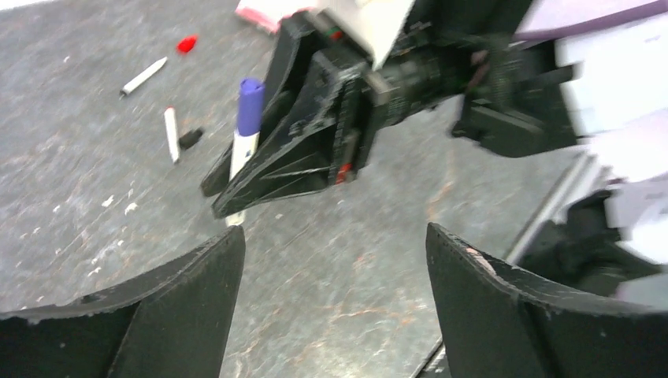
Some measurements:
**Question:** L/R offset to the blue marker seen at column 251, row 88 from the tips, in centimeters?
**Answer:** From here, 4.2 cm left.

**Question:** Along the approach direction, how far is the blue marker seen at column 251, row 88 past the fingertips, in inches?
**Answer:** 2.7 in forward.

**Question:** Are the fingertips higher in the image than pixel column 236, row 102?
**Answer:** No.

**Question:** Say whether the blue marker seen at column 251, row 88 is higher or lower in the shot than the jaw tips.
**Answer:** In the shot, the blue marker seen at column 251, row 88 appears higher than the jaw tips.

